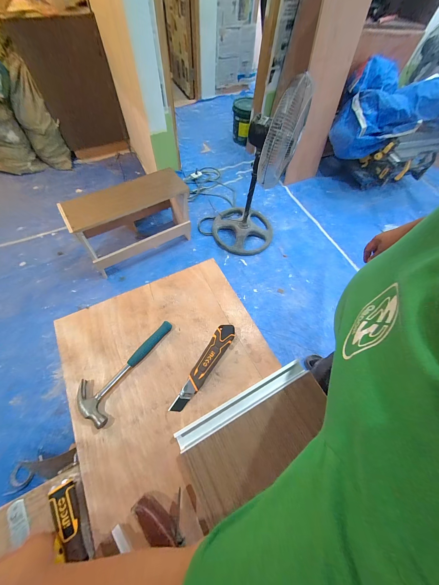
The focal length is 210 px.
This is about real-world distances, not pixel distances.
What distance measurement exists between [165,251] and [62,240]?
31.12 inches

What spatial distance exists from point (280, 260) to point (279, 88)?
1.350 meters

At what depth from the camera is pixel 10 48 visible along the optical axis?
160.2 centimetres

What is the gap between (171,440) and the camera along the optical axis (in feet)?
1.431

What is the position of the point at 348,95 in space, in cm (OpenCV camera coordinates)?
(96.6, -147.8, 161.1)

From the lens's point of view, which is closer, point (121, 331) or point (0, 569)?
point (0, 569)

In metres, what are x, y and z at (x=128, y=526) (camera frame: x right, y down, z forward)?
(-0.158, 0.406, 0.373)

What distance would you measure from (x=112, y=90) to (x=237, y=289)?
6.556 ft

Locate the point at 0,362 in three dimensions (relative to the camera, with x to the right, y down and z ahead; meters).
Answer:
(-1.227, 0.391, 1.204)

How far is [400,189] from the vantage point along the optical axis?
2.030 m

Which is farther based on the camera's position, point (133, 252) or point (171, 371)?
point (133, 252)

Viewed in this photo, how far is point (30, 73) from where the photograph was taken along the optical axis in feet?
5.634

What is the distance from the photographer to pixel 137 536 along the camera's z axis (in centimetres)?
35.9

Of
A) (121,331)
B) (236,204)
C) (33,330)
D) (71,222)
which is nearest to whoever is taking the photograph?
(121,331)

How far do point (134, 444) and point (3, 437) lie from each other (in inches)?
44.81

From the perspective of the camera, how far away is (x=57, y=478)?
0.417 m

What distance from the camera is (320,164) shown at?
2.077m

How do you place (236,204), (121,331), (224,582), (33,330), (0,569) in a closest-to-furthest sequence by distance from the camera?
(224,582)
(0,569)
(121,331)
(33,330)
(236,204)

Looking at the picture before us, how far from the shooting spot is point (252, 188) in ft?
4.551

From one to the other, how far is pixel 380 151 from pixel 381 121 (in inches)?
7.73

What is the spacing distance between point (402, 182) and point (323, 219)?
95.0 centimetres

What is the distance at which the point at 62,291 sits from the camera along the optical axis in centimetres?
144.5

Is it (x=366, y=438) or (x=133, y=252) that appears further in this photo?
(x=133, y=252)
